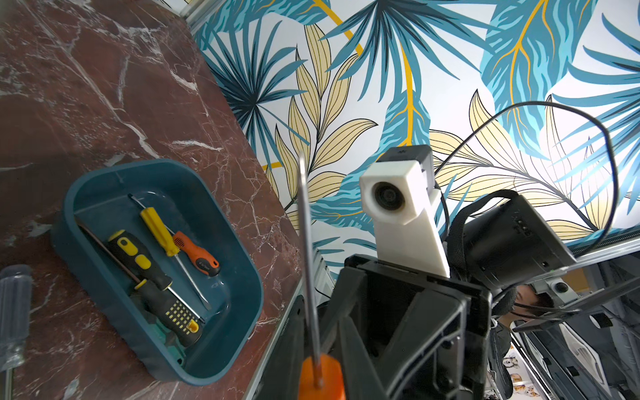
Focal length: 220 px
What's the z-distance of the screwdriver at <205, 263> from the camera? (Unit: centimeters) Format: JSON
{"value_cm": 33.5}

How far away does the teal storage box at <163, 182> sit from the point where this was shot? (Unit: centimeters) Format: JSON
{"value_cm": 32.0}

